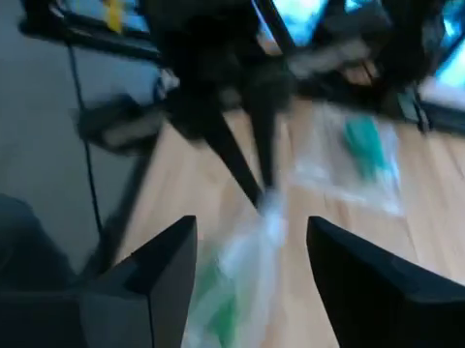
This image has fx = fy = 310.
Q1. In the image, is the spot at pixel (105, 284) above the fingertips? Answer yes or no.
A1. No

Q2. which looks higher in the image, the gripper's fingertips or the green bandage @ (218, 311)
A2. The gripper's fingertips

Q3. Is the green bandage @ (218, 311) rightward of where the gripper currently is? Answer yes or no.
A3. No

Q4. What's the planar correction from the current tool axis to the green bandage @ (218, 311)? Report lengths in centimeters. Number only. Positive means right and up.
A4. (-1.7, -18.2)

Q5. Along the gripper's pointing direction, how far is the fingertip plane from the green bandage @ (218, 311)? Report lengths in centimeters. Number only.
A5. 14.9

